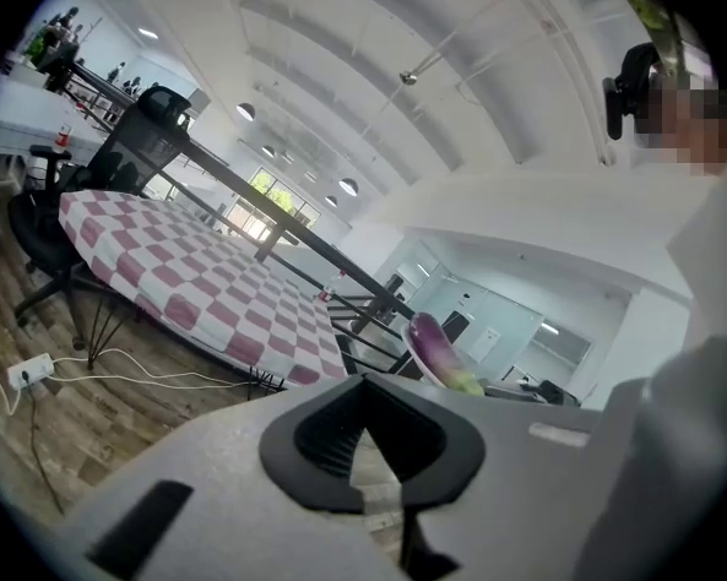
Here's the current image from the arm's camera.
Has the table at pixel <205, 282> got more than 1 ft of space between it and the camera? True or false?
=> true
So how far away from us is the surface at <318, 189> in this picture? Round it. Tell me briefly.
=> Approximately 19 ft.
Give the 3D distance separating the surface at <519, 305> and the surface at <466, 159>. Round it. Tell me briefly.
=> About 10 ft, straight-line.
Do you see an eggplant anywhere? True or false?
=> true
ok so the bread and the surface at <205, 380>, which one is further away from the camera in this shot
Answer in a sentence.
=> The camera can't see the bread from here.
